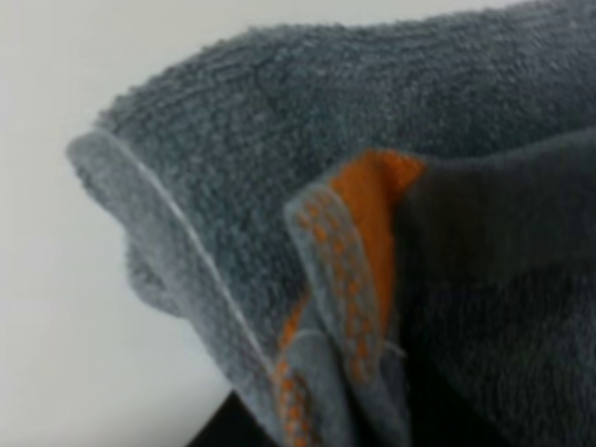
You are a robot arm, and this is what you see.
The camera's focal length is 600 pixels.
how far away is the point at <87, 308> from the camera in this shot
11.6 centimetres
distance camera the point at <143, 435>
12.1 centimetres
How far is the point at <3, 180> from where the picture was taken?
11.1 centimetres
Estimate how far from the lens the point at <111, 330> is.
11.8 centimetres
